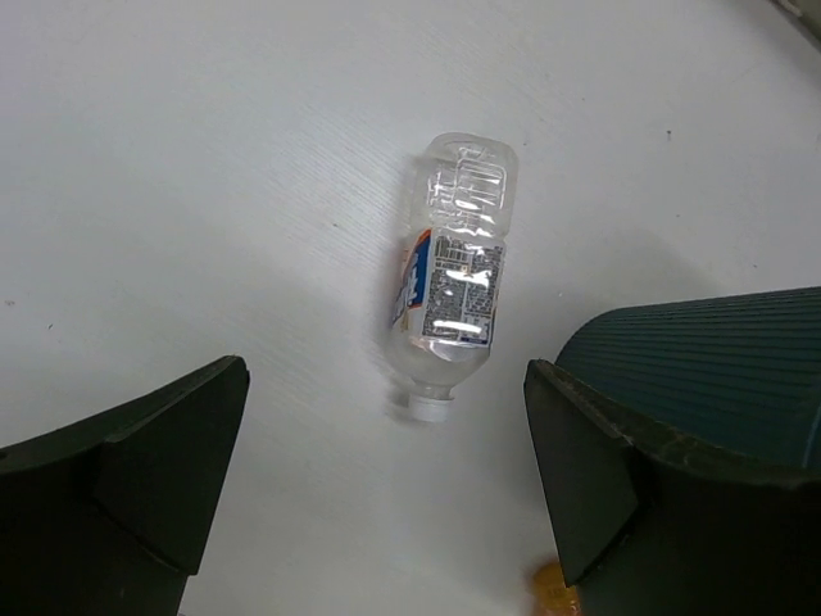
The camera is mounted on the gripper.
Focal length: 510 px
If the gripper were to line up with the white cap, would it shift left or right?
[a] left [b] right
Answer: b
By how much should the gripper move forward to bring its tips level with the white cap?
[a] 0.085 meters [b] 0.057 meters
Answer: a
